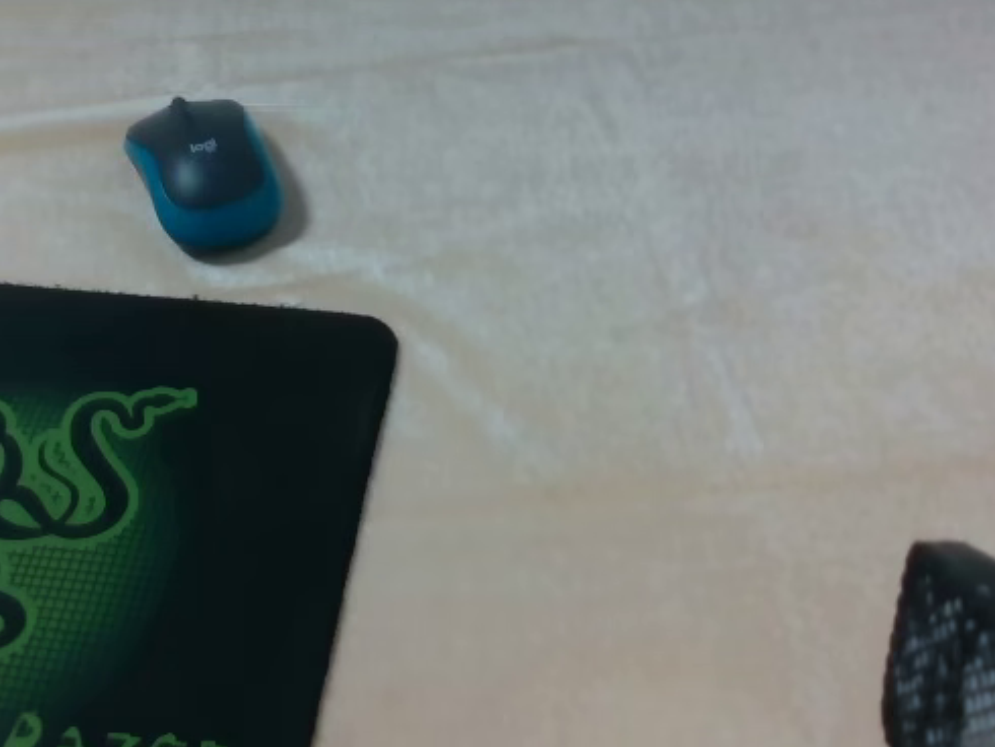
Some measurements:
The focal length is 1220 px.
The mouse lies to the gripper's left.
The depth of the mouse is 51.1 cm.
